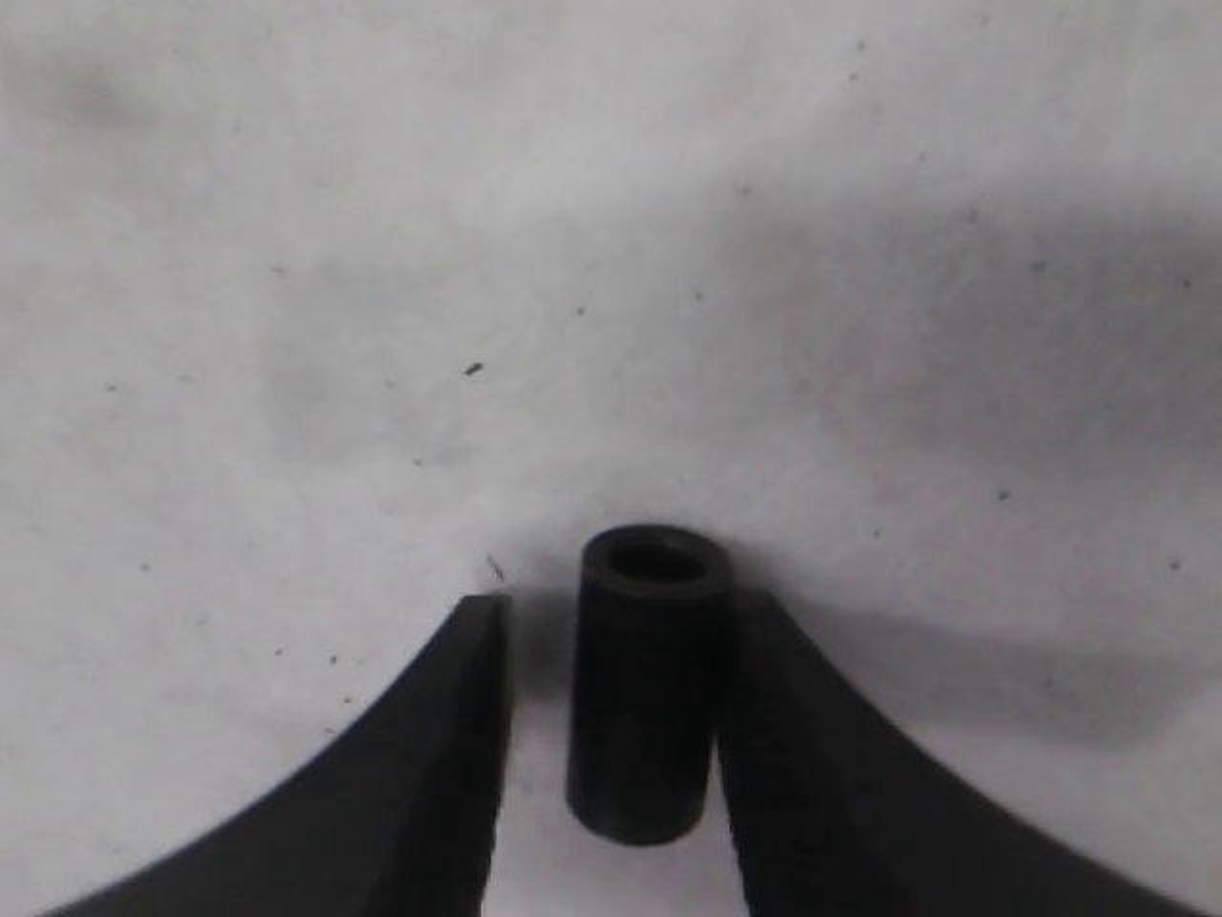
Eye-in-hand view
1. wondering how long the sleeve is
3.7 centimeters
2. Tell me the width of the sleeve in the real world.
1.8 centimeters
